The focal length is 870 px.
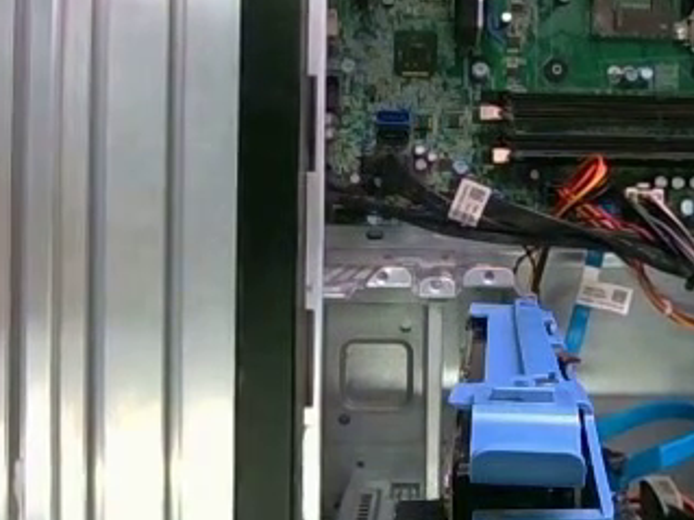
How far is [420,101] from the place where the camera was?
0.428 metres

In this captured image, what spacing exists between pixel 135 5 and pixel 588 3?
232 millimetres

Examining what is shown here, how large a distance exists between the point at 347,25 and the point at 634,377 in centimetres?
23.4

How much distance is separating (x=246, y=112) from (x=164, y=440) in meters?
0.241

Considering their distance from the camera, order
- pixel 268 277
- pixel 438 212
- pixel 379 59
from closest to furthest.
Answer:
pixel 268 277, pixel 438 212, pixel 379 59

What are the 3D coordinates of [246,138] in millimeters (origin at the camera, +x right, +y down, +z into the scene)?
(-31, -39, 278)

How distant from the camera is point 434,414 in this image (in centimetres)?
44.9

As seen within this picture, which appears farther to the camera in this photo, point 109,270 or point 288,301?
point 109,270

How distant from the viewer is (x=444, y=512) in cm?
14.4

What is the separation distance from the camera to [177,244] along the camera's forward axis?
0.459 m

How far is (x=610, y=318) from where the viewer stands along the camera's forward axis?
442 millimetres

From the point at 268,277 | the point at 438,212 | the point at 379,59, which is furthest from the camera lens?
the point at 379,59

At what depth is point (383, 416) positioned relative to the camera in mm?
451

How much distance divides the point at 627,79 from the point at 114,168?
0.265 metres

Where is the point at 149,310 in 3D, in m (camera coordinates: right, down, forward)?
(-0.099, 0.025, 0.462)

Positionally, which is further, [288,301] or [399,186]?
[399,186]

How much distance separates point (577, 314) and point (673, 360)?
0.088 meters

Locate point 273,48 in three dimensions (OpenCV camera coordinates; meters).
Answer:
(-0.023, -0.067, 0.276)

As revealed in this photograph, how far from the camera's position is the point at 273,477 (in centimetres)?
28.4

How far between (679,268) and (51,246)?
1.025ft

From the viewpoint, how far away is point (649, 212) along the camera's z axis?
38.2cm

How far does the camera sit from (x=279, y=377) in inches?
11.12

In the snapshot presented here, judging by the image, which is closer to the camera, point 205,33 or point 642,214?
point 642,214
